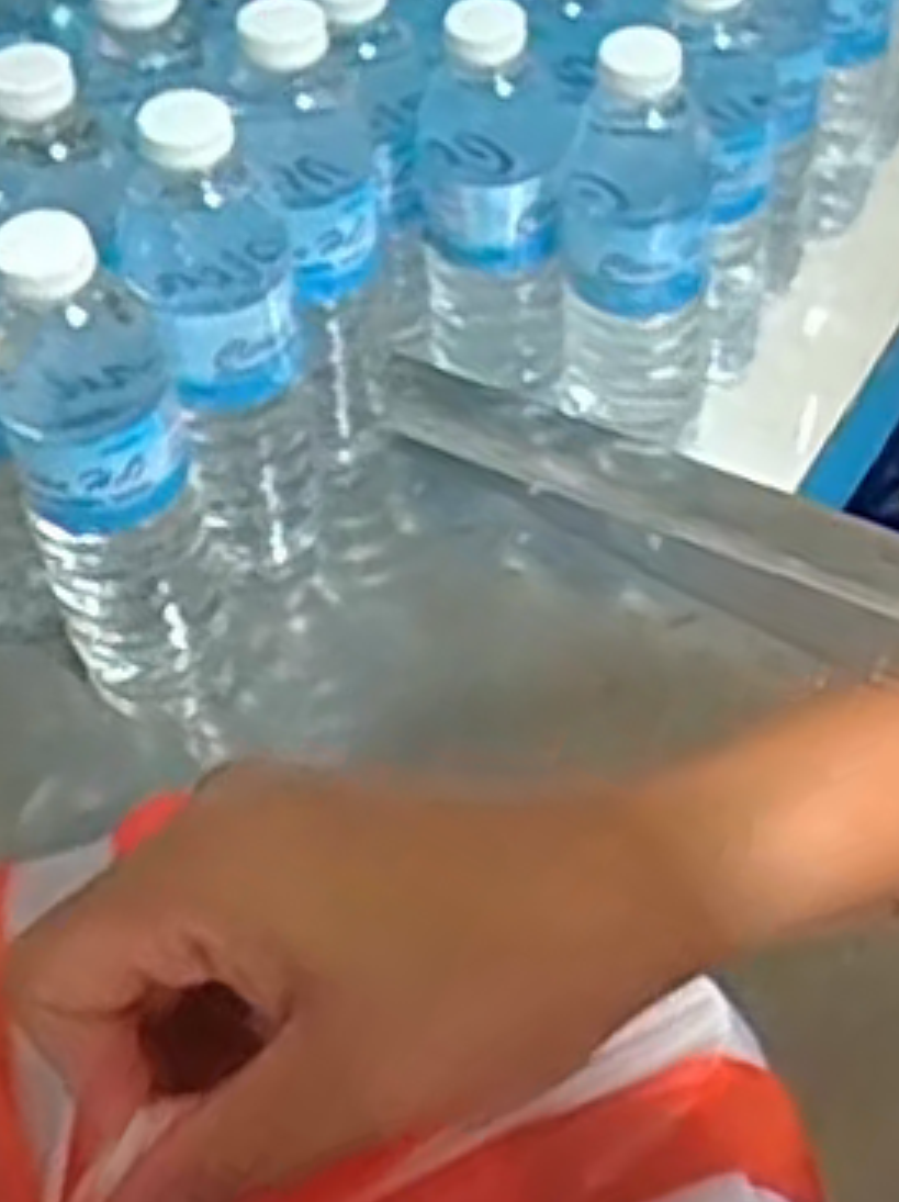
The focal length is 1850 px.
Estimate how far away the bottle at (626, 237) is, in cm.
75.5
